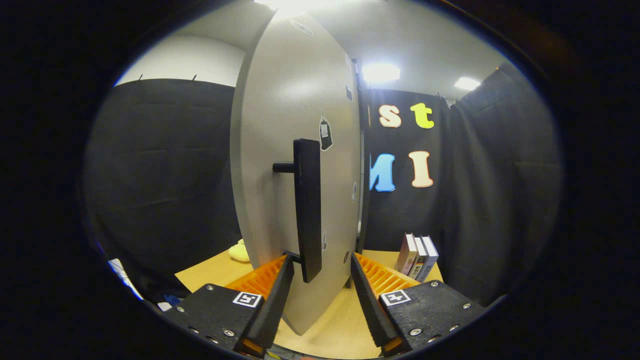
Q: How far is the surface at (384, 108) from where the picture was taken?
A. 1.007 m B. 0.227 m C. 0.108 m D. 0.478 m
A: A. 1.007 m
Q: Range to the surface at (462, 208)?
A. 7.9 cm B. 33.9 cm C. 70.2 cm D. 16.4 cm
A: C. 70.2 cm
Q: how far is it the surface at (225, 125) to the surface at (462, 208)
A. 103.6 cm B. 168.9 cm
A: B. 168.9 cm
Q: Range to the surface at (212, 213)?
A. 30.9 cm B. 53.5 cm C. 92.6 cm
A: C. 92.6 cm
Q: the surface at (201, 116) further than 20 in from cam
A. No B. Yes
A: B. Yes
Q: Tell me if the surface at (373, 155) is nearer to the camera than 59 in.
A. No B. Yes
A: B. Yes
